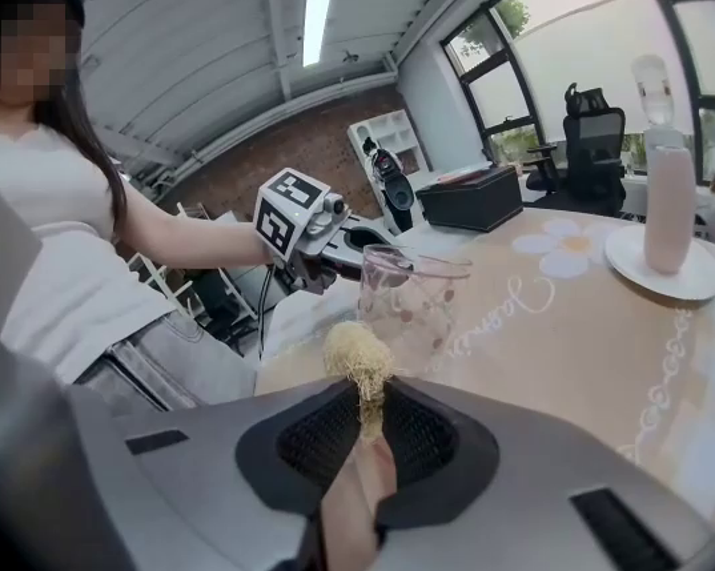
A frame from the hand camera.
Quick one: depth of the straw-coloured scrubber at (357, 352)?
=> About 0.4 feet
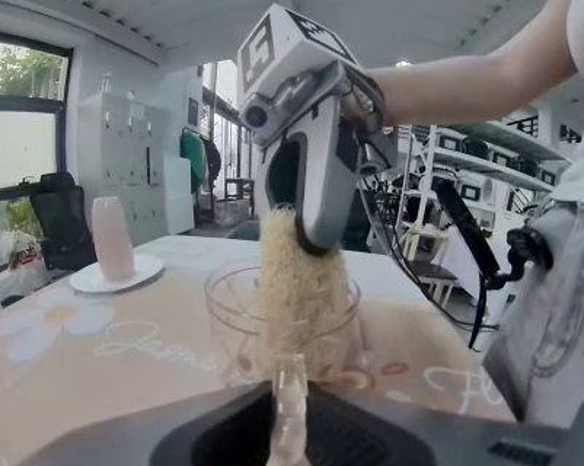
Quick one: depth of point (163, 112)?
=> About 7.6 feet
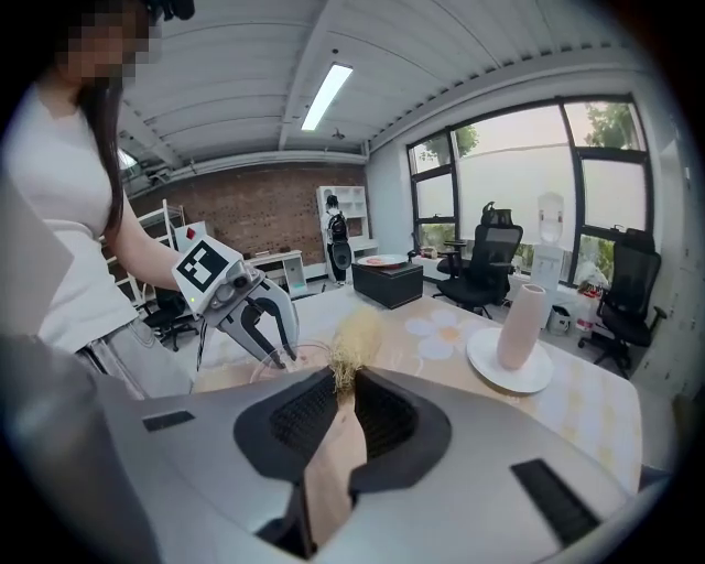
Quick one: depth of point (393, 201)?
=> About 9.6 feet
